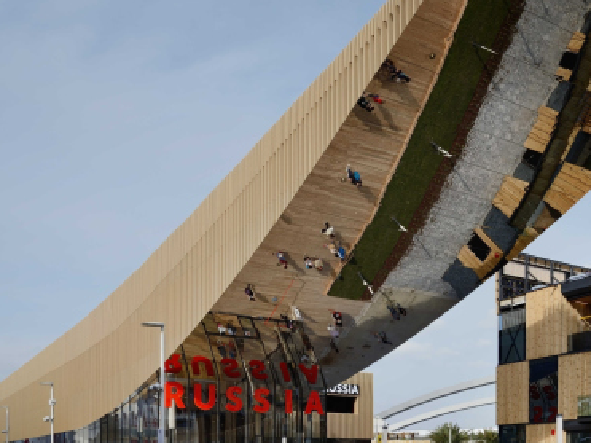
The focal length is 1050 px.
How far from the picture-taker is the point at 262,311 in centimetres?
5134

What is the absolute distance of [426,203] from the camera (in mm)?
42804

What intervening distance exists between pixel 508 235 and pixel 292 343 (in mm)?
14324

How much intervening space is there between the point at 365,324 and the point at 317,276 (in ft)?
18.7

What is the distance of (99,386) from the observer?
69.1 m

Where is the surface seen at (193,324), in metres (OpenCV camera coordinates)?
(-5.04, 5.07, 51.99)

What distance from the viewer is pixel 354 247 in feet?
149

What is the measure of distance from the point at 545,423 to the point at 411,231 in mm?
16499

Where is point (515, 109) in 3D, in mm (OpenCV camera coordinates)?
(7965, -4068, 37779)

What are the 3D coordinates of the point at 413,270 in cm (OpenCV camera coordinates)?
(532, 219, 4732)

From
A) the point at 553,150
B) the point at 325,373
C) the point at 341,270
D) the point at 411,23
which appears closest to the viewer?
the point at 411,23

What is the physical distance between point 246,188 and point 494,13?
1672 centimetres

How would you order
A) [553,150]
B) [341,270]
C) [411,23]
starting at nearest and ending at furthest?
[411,23] → [553,150] → [341,270]

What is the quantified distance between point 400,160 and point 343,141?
2.80 meters

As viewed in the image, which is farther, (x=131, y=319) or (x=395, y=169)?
(x=131, y=319)

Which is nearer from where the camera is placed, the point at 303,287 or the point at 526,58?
the point at 526,58

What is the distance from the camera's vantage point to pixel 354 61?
37686 millimetres

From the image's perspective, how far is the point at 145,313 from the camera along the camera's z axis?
5995cm

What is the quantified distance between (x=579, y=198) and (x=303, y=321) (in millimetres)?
16299

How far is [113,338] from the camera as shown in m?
67.1

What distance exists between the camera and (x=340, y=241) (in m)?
45.1

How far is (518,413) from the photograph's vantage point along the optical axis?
188 ft

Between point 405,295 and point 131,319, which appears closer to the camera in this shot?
point 405,295
